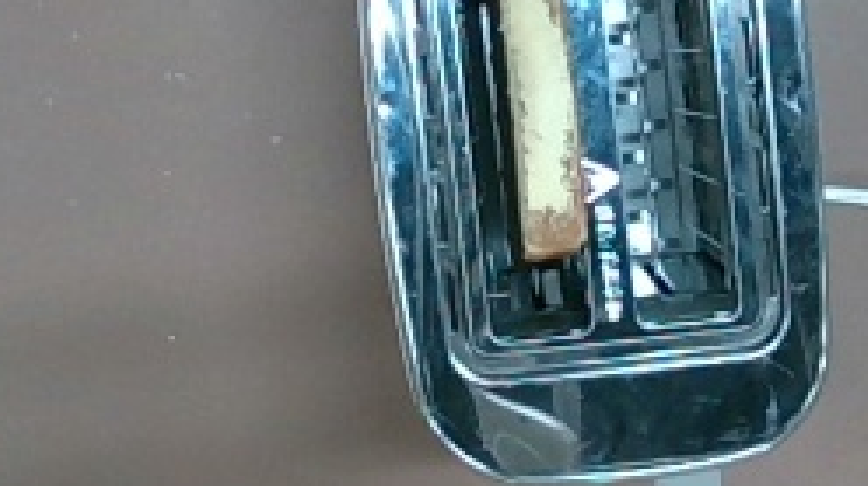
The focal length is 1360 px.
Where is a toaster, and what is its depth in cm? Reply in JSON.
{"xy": [582, 8], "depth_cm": 48.3}
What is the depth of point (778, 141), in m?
0.479
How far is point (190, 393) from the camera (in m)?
0.669
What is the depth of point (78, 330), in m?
0.668
